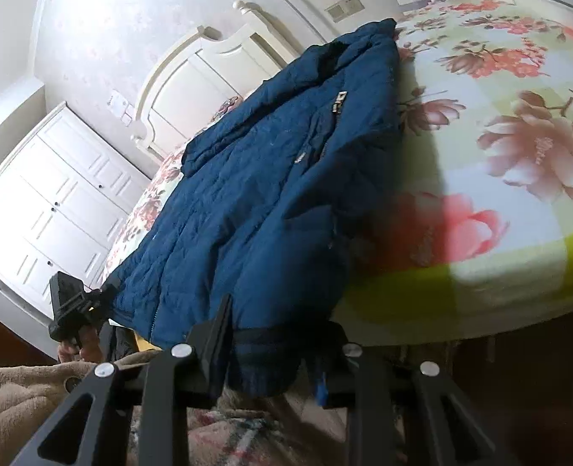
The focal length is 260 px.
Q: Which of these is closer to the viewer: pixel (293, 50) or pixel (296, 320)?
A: pixel (296, 320)
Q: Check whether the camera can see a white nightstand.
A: no
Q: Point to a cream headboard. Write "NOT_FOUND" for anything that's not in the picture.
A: (204, 77)
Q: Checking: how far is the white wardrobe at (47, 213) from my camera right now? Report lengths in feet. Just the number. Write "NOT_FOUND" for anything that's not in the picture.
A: 5.1
